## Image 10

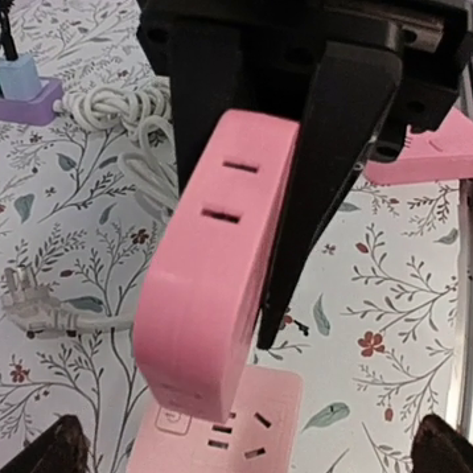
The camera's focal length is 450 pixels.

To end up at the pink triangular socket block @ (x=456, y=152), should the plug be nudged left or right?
right
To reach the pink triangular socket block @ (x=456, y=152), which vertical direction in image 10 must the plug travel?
down
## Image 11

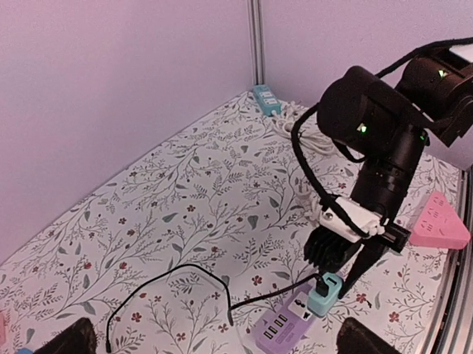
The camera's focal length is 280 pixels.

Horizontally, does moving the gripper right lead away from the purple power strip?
No
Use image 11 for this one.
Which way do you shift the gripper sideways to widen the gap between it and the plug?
left
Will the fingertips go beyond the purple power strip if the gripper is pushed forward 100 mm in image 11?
No
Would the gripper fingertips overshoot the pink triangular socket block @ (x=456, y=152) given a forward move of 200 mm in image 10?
No
